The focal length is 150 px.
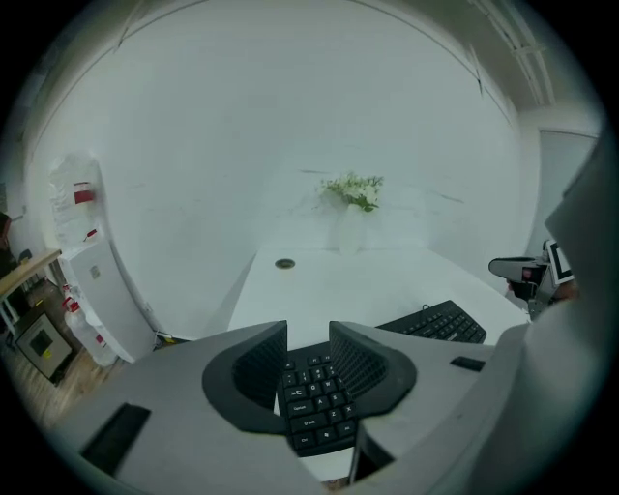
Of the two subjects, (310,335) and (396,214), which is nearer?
(310,335)

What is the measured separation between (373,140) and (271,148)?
1.321ft

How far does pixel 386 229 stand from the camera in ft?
2.091

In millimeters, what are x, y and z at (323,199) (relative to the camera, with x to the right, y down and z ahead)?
(51, -186, 545)

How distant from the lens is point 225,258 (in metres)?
0.566

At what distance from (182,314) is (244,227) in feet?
2.139

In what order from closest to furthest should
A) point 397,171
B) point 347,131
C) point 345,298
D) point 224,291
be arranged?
point 345,298 → point 347,131 → point 397,171 → point 224,291

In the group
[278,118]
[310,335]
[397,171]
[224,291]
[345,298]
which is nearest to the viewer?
[310,335]

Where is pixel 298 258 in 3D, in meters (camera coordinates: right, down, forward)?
(-0.044, 0.040, 0.529)

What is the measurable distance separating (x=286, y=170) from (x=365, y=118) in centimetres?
38.3

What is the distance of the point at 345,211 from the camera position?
1.893ft

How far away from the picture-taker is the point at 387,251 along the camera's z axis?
0.637 metres

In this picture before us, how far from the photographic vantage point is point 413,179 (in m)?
0.566

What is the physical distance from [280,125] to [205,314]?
93.3 centimetres

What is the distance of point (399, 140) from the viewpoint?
1.611 ft

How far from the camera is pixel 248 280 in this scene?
0.392 m

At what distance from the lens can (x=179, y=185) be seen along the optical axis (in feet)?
1.424

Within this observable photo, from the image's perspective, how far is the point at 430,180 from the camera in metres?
0.579

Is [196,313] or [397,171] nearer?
[397,171]

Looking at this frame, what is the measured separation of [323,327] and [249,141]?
61.4 cm

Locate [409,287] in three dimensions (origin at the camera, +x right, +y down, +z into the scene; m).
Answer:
(0.321, 0.129, 0.411)

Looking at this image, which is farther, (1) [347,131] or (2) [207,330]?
(2) [207,330]

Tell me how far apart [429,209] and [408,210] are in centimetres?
16.4
